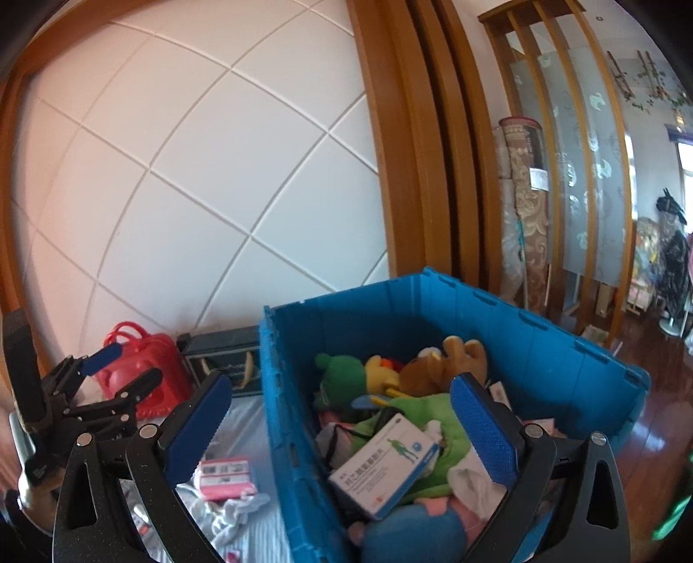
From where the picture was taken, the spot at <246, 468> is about 42 centimeters away.
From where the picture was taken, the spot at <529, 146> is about 78 centimeters away.
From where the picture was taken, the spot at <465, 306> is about 49 centimeters away.
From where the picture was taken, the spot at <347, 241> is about 88 centimeters away.
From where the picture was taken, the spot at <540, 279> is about 95 centimeters away.
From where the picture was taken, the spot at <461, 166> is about 76 centimeters away.
